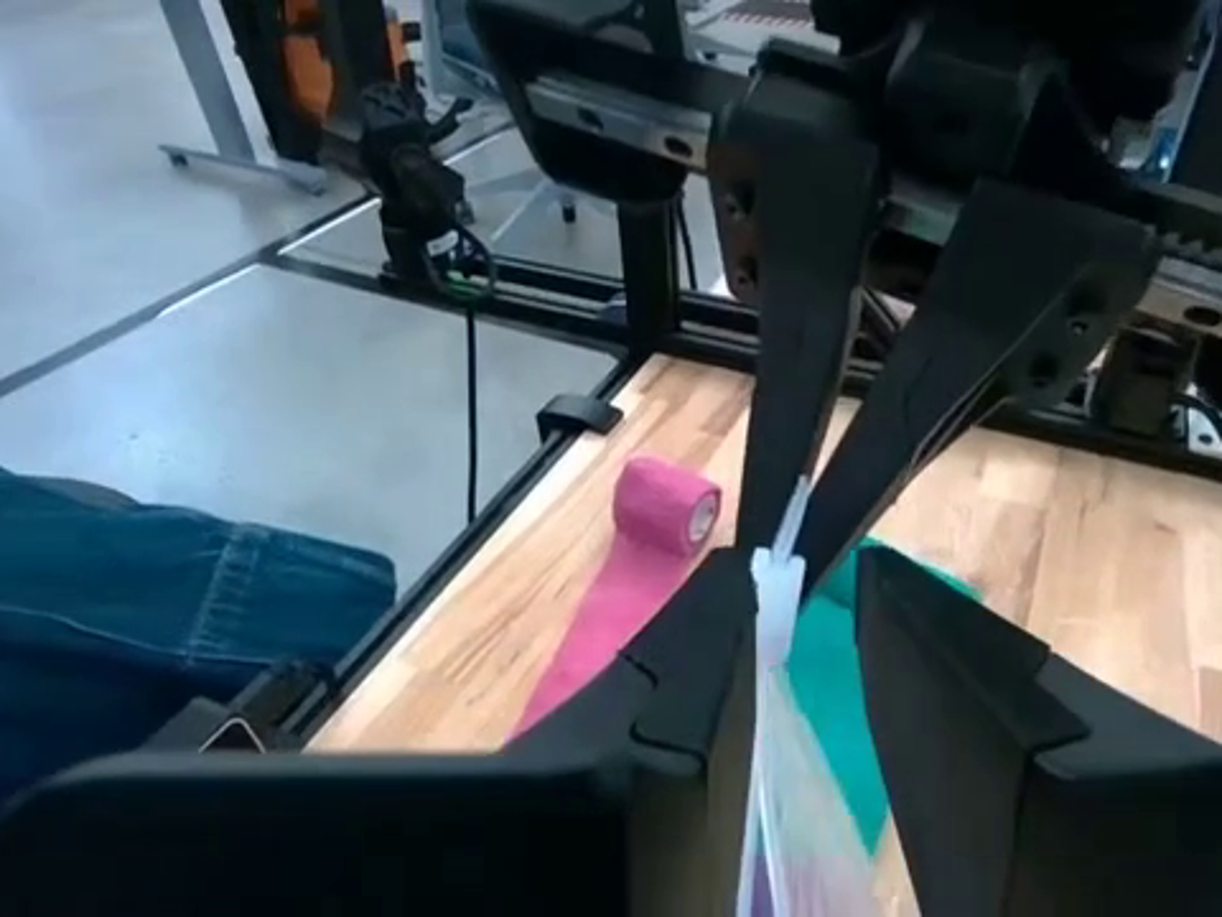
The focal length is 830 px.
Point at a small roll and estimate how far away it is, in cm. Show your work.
Position in the image: (668, 500)
Opposite edges: (617, 489), (712, 526)
Apparent span = sqrt((712 - 617)**2 + (526 - 489)**2) = 102 px
True span ~ 6.2 cm
Distance from the camera = focal length * true span / apparent span = 830 * 6.2 / 102 = 50.5 cm
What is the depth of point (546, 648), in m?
0.456
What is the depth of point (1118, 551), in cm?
51.0
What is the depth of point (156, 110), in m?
3.437
